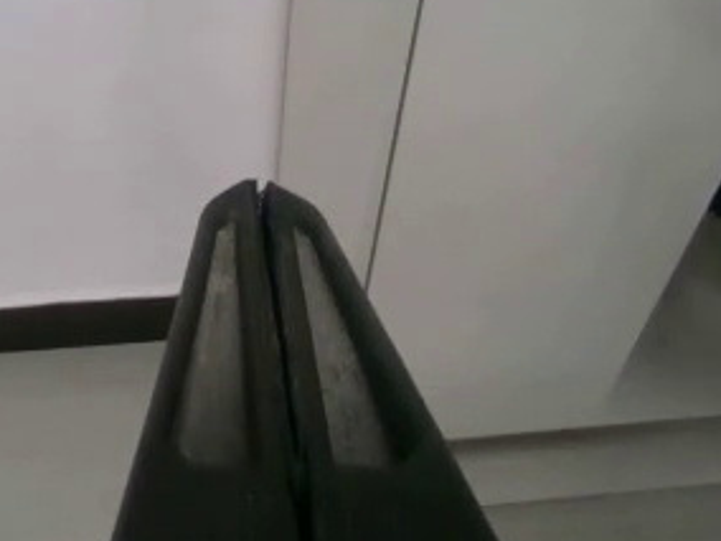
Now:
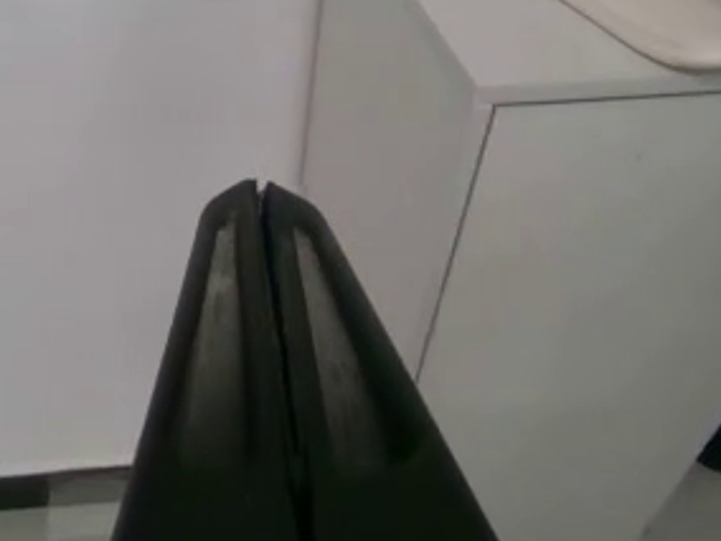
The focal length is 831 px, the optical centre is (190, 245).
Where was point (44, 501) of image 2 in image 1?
[31, 343]
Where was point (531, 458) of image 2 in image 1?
[541, 159]
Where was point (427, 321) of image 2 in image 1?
out of view
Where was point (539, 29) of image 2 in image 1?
out of view
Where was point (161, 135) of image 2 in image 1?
out of view
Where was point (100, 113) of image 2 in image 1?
out of view
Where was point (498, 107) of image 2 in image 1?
out of view
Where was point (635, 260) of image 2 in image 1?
out of view
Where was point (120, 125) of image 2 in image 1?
out of view
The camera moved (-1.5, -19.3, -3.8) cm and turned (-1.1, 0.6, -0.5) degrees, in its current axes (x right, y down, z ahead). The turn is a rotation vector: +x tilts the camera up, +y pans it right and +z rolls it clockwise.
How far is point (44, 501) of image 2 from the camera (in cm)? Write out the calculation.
Same point in image 1: (31, 343)
Lens distortion: small
Without the rotation = (31, 343) rotated by (1.1, -0.6, 0.5) degrees = (22, 326)
Shift in y = 326 - 501 = -175 px
Pixels from centre = 326 - 245 = 81 px
Depth = (focal length × move down - pixels from centre × move ahead) / shift = (831 × (-19.3) - 81 × (-3.8)) / (-175) = (-16038.3 - (-307.8)) / (-175) = -15730.5 / (-175) = 89.9 cm
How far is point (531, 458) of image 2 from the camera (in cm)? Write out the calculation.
Same point in image 1: (541, 159)
Lens distortion: small
Without the rotation = (541, 159) rotated by (1.1, -0.6, 0.5) degrees = (532, 146)
Shift in y = 146 - 458 = -312 px
Pixels from centre = 146 - 245 = -99 px
Depth = (focal length × move down - pixels from centre × move ahead) / shift = (831 × (-19.3) - (-99) × (-3.8)) / (-312) = (-16038.3 - 376.2) / (-312) = -16414.5 / (-312) = 52.6 cm
